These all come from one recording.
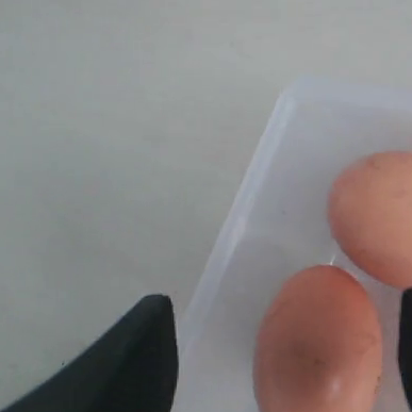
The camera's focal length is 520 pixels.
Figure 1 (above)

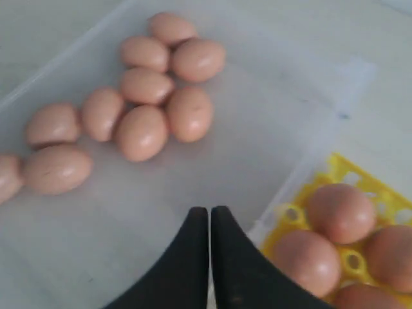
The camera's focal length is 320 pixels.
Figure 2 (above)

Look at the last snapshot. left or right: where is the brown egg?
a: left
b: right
a
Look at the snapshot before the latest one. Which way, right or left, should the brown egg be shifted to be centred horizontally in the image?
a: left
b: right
a
